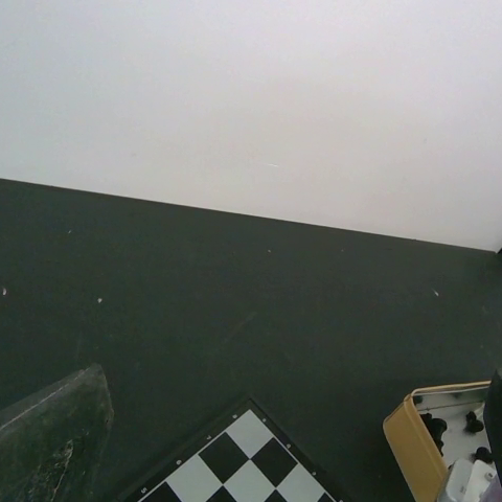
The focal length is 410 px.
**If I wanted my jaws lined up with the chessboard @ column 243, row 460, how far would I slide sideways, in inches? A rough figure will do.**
Approximately 2 inches to the left.

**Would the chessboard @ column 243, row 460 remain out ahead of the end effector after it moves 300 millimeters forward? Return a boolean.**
false

